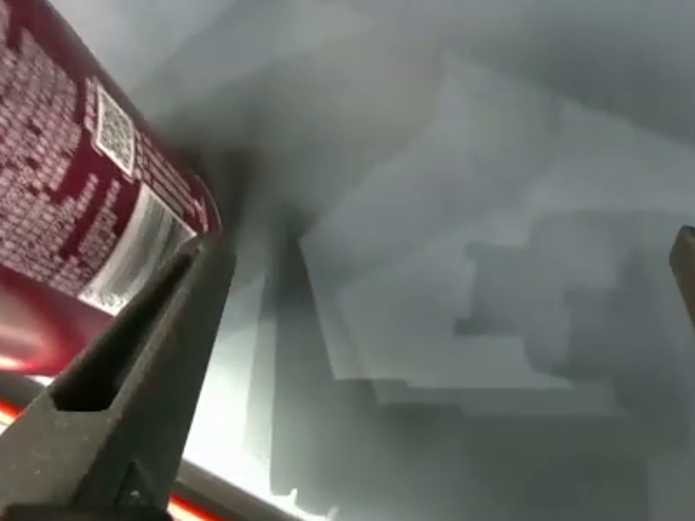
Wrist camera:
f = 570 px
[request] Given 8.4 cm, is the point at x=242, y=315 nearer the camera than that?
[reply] No
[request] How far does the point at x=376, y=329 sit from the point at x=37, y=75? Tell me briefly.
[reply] About 8.9 cm apart.
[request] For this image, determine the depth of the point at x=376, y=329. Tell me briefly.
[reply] Looks like 14.6 cm.
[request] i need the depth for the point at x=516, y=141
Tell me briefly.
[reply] 15.9 cm or so.
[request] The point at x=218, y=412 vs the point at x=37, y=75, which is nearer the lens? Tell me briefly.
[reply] Going with the point at x=37, y=75.
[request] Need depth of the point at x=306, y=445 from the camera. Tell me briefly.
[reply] It's roughly 13.9 cm from the lens.
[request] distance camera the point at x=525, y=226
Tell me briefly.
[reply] Around 15.1 cm.
